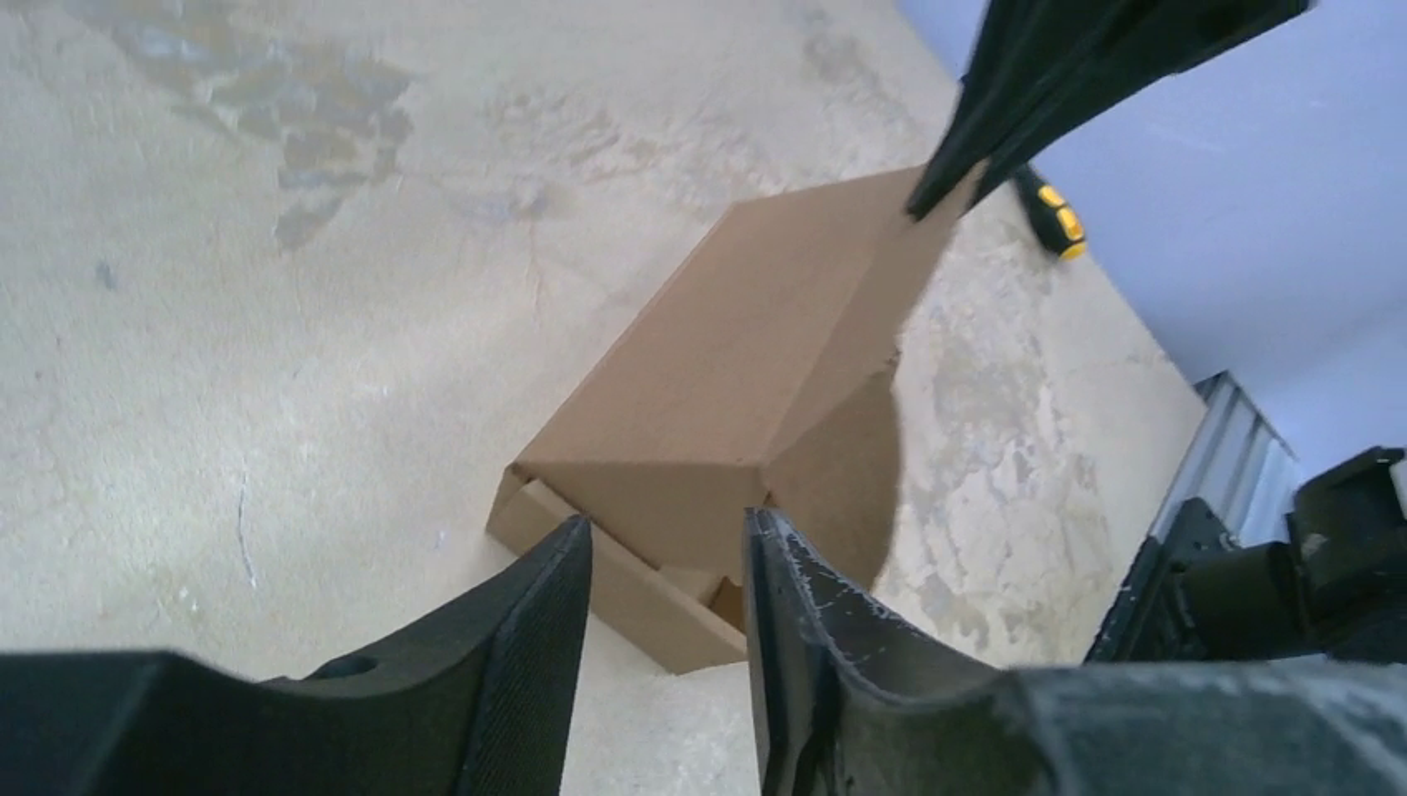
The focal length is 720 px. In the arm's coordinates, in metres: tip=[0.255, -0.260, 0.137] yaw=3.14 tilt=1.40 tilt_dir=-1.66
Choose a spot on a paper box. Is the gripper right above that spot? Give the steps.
Paper box: at (730, 415)
Where the gripper would land: (514, 644)
Gap right in the image ≈ 0.024 m
Gap up in the image ≈ 0.040 m
Image right, in the arm's axes = (cos(yaw), sin(yaw)) = (cos(3.14), sin(3.14)) = (-1.000, 0.002)
Image up, in the arm's axes = (-sin(yaw), cos(yaw)) = (-0.002, -1.000)
Move = gap right * image right + gap up * image up = 0.024 * (-1.000, 0.002) + 0.040 * (-0.002, -1.000) = (-0.024, -0.040) m
New position = tip + move = (0.255, -0.260) + (-0.024, -0.040) = (0.231, -0.300) m
Length of the move = sqrt((-0.024)^2 + (-0.040)^2) = 0.047 m
Lined up (within 0.02 m)? 0.047 >= 0.02, so no
